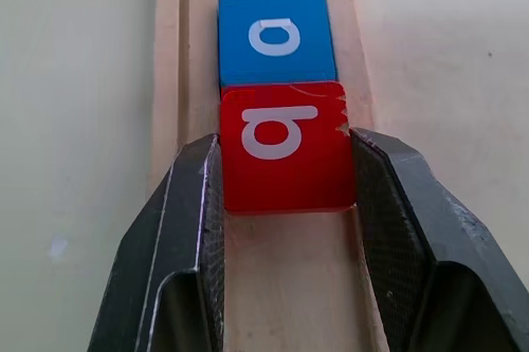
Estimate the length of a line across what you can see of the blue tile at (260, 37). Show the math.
Real size ≈ 3.1 cm
Endpoints: (219, 40), (329, 33)
Size in the image = √((329 - 219)² + (40 - 33)²) = 110 px
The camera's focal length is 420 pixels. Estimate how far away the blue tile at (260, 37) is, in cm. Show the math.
Depth = focal length × real size / size in the image = 420 × 3.1 / 110 = 11.8 cm
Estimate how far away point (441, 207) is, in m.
0.066
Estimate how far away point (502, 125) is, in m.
0.117
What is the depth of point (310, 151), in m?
0.095
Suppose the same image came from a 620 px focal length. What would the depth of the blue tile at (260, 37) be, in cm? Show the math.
Depth = focal length × real size / size in the image = 620 × 3.1 / 110 = 17.5 cm
